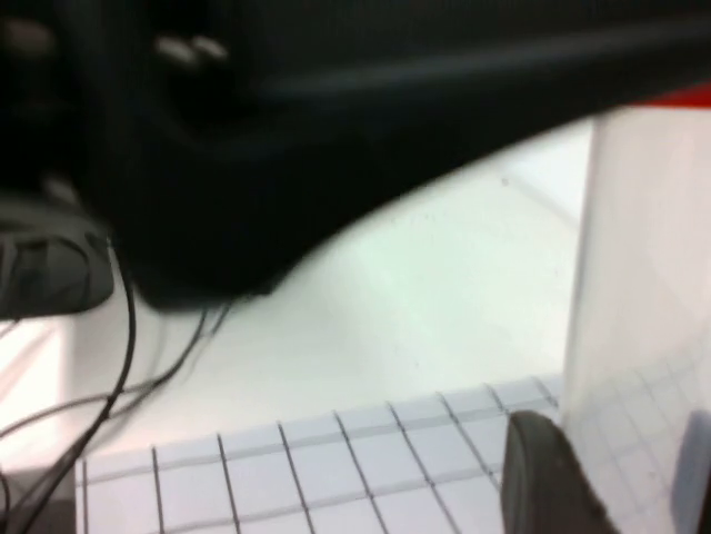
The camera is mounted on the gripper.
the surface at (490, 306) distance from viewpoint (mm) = 617
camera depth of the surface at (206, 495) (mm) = 393
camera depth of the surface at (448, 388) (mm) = 505
